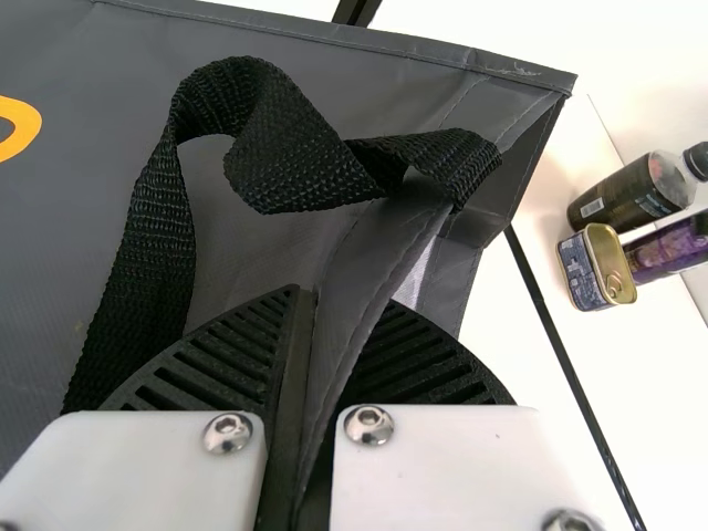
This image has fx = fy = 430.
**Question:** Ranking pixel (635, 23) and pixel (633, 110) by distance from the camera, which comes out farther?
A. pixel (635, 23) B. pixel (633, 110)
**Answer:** B.

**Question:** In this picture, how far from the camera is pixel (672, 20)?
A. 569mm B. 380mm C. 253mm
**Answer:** A.

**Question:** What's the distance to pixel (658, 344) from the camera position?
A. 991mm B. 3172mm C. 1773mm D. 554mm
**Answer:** D.

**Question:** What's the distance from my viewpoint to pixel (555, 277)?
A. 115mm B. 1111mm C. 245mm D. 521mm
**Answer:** D.

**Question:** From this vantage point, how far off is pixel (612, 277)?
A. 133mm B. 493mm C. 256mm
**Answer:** B.

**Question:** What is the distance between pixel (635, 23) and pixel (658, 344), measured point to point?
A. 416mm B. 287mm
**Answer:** A.

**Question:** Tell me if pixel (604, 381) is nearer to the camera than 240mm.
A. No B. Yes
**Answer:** A.

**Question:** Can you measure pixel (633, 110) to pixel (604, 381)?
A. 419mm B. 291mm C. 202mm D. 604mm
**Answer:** A.

